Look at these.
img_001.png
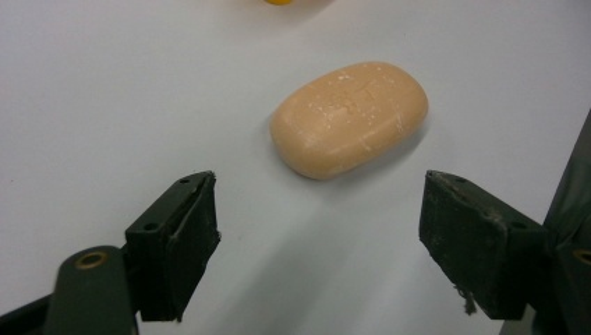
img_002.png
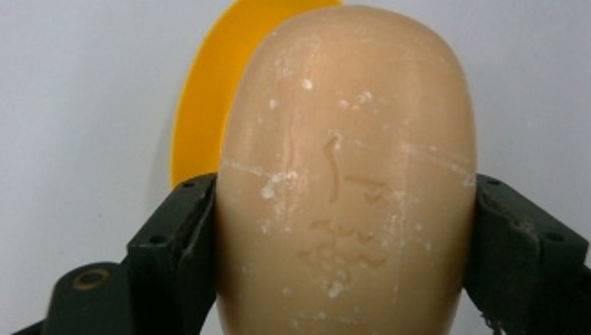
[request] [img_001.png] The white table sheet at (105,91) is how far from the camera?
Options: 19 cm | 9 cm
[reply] 19 cm
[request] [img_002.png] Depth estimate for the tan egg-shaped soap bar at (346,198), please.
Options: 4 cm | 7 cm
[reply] 7 cm
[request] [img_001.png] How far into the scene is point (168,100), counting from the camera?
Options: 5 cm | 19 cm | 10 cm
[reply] 19 cm
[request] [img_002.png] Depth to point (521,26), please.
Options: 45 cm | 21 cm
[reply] 21 cm
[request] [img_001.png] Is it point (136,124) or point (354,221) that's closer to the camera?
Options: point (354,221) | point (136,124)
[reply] point (354,221)
